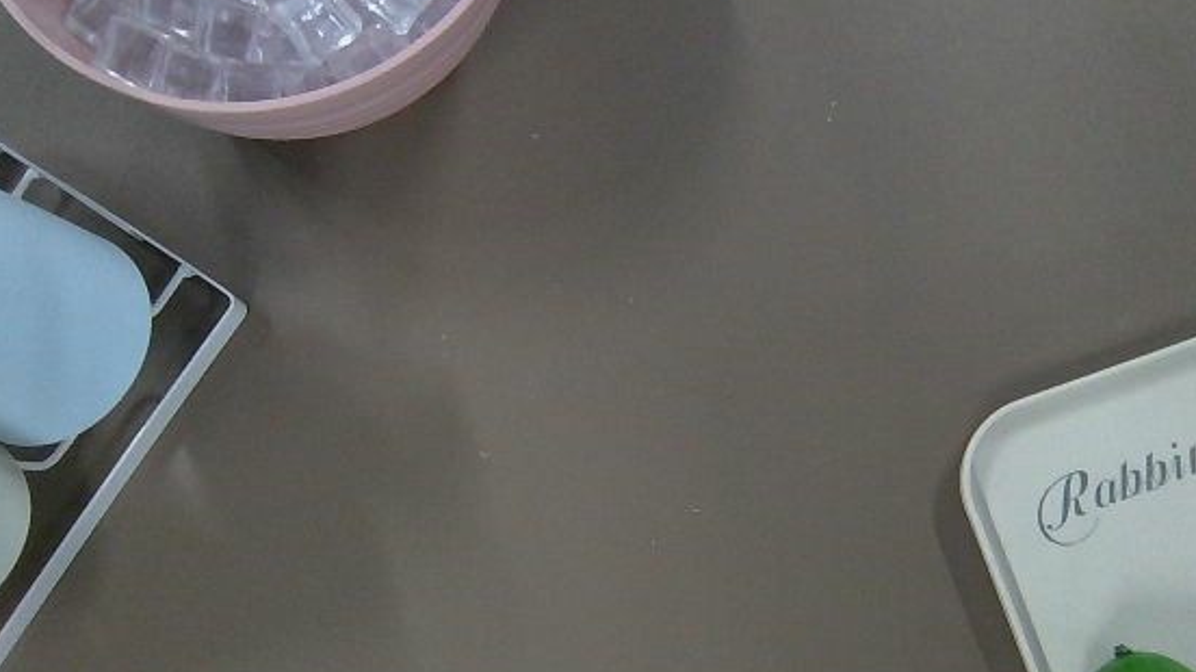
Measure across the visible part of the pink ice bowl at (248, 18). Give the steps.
True size ≈ 14.8 cm
Opposite edges: (31, 35), (479, 35)
Size in the image = 479 - 31 = 448 px
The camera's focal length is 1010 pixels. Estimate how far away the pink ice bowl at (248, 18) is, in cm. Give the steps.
Depth = focal length · true size / size in the image = 1010 · 14.8 / 448 = 33.4 cm
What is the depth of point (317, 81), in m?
0.36
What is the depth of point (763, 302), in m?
0.42
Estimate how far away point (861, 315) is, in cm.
42.2
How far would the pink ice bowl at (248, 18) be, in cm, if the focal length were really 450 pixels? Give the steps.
Depth = focal length · true size / size in the image = 450 · 14.8 / 448 = 14.9 cm
